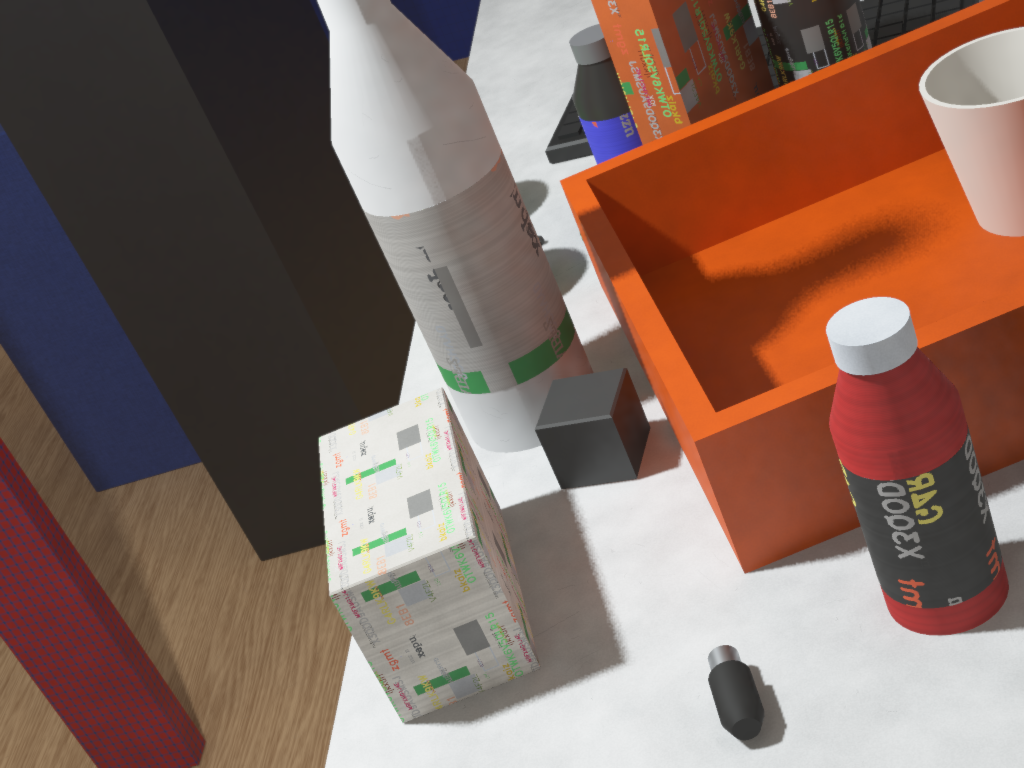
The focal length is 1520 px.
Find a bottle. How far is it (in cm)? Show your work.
Location: (912, 474)
Edge pixels: (848, 485), (973, 447)
Size in the image = sqrt((973 - 848)^2 + (485 - 447)^2) = 131 px
Actual size ≈ 4.7 cm
Distance from the camera = focal length * actual size / size in the image = 1520 * 4.7 / 131 = 54.5 cm
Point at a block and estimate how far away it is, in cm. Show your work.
Location: (593, 429)
Edge pixels: (584, 375), (601, 483)
Size in the image = sqrt((601 - 584)^2 + (483 - 375)^2) = 109 px
Actual size ≈ 5.5 cm
Distance from the camera = focal length * actual size / size in the image = 1520 * 5.5 / 109 = 76.7 cm
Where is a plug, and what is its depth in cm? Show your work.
Location: (735, 693)
Edge pixels: (714, 699), (755, 685)
Size in the image = sqrt((755 - 714)^2 + (699 - 685)^2) = 43 px
Actual size ≈ 1.7 cm
Distance from the camera = focal length * actual size / size in the image = 1520 * 1.7 / 43 = 60.1 cm
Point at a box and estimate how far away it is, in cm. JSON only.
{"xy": [422, 558], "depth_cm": 62.6}
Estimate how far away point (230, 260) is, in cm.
221.5
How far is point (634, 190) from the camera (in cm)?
88.4
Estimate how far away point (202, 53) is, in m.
2.142
